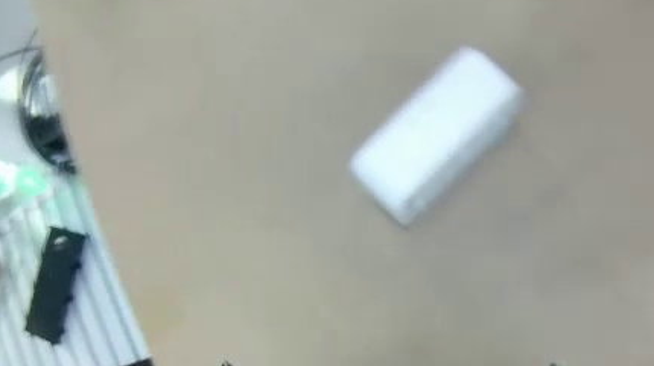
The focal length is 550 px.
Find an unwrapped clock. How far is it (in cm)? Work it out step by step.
Pixel: (435, 134)
Edge pixels: (374, 199), (502, 71)
Apparent size = sqrt((502 - 374)^2 + (199 - 71)^2) = 181 px
Real size: about 13.3 cm
Distance = focal length * real size / apparent size = 550 * 13.3 / 181 = 40.4 cm
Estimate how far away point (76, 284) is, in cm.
65.0
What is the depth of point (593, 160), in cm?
43.1
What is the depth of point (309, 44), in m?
0.50
